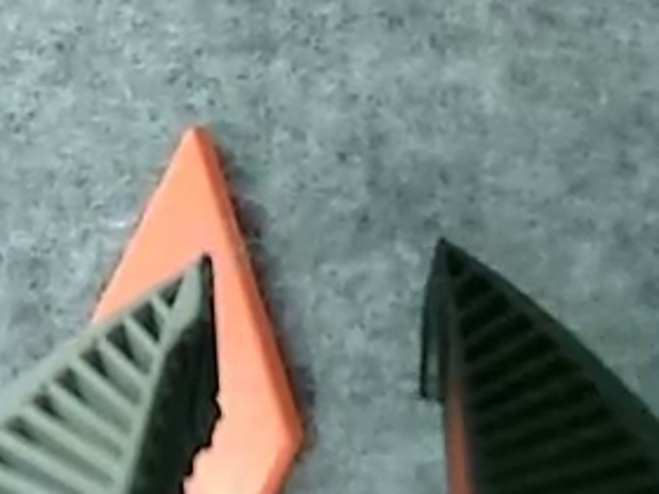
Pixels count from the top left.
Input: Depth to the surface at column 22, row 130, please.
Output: approx. 0.17 metres
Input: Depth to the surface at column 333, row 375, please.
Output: approx. 0.16 metres
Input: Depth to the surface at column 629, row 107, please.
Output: approx. 0.15 metres
